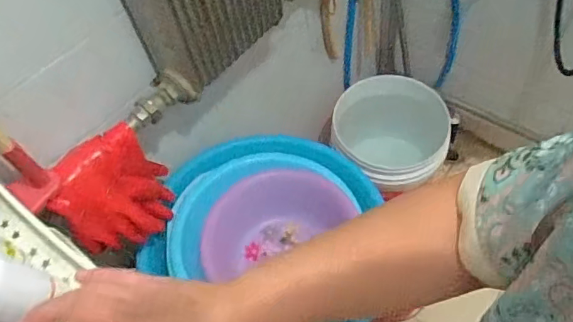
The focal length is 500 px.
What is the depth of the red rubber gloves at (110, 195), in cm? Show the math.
Edges: (68, 152), (145, 241)
True span ≈ 19.1 cm
Span in pixels = sqrt((145 - 68)^2 + (241 - 152)^2) = 118 px
Depth = focal length * true span / span in pixels = 500 * 19.1 / 118 = 80.9 cm
